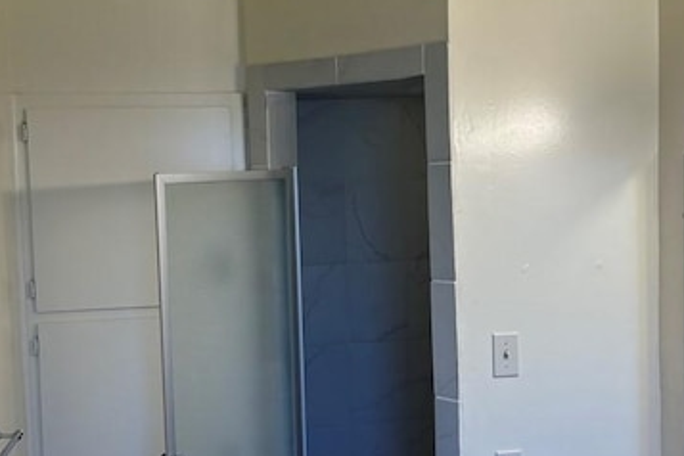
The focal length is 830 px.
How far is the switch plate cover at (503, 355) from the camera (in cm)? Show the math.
Endpoints: (504, 332), (506, 378)
Actual span ~ 12.8 cm
Apparent span = sqrt((506 - 504)**2 + (378 - 332)**2) = 46 px
Distance = focal length * actual span / apparent span = 830 * 12.8 / 46 = 231.0 cm
